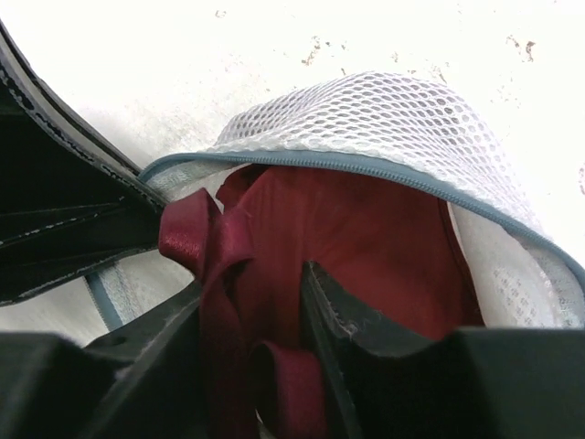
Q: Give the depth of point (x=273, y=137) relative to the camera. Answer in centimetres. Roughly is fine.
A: 12
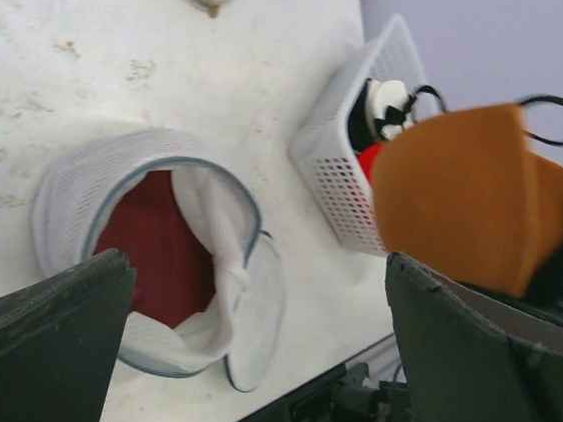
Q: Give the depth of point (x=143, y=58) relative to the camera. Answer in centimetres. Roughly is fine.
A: 40
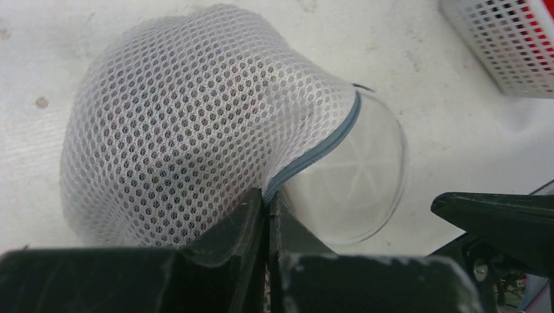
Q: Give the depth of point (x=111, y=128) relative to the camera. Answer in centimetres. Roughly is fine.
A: 13
